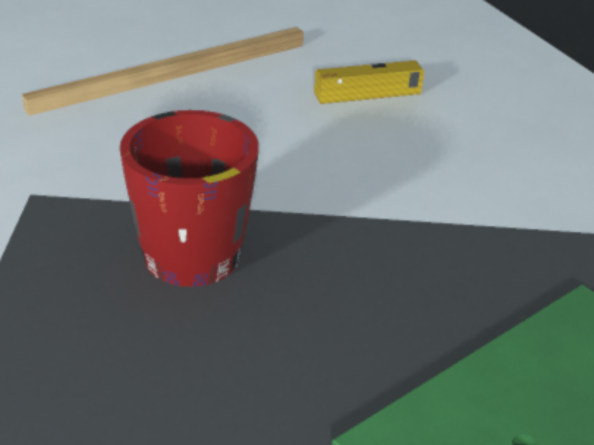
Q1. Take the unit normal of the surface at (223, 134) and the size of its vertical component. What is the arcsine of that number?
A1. 4 degrees

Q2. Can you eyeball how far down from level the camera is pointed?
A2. 36 degrees

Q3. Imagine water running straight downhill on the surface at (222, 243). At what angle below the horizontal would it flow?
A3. 82 degrees

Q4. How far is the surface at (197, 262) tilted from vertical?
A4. 9 degrees

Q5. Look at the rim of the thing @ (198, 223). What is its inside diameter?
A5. 57 millimetres

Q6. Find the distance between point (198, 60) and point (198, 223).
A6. 232 millimetres

